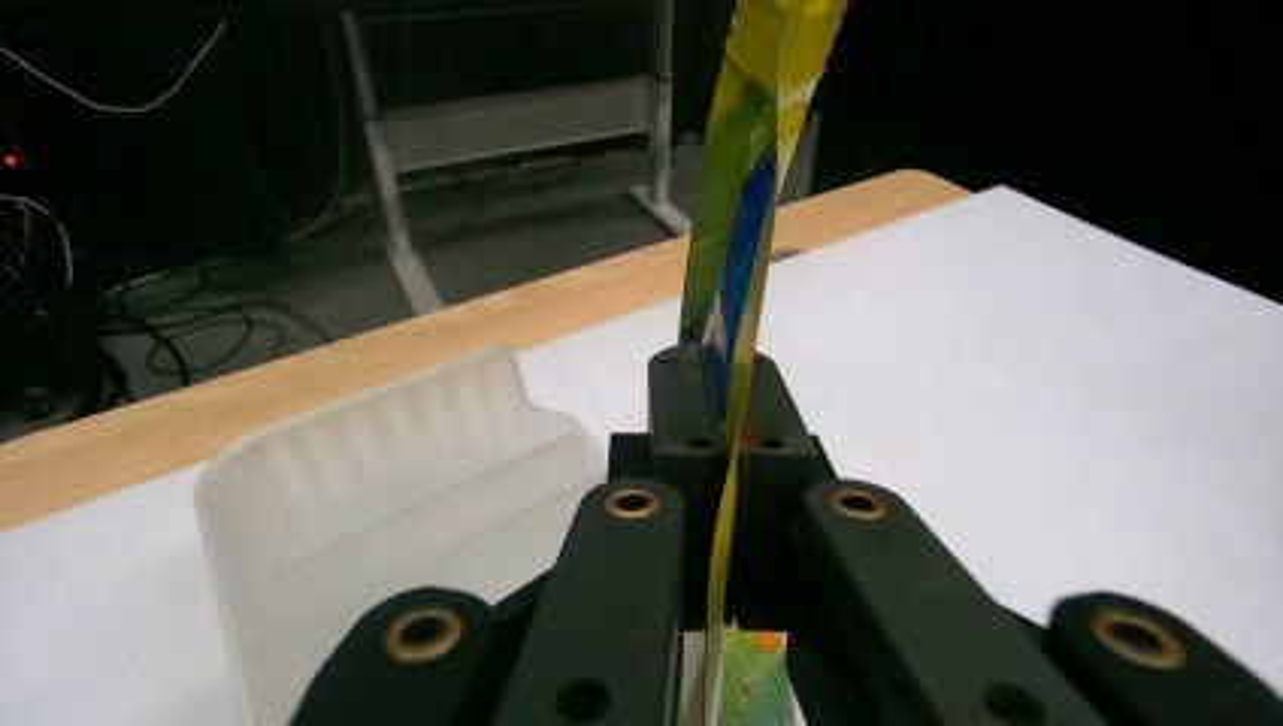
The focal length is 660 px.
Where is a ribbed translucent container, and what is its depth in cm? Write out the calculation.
Position in the image: (379, 482)
Opposite edges: (219, 607), (560, 411)
Span in pixels = √((560 - 219)² + (607 - 411)²) = 393 px
Actual span ≈ 15.1 cm
Depth = focal length · actual span / span in pixels = 660 · 15.1 / 393 = 25.4 cm
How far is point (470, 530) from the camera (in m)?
0.243
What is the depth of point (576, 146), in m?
2.032
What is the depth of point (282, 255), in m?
1.718
